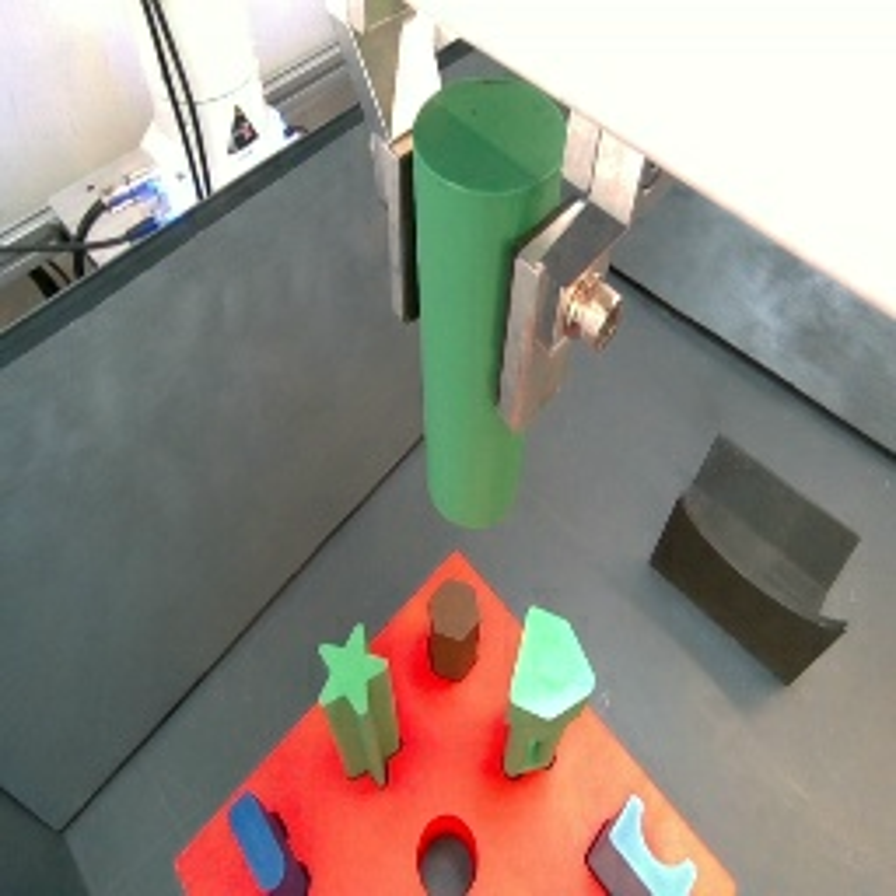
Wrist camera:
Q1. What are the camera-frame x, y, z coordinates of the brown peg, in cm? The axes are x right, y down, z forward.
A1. (1.0, 8.1, 32.9)

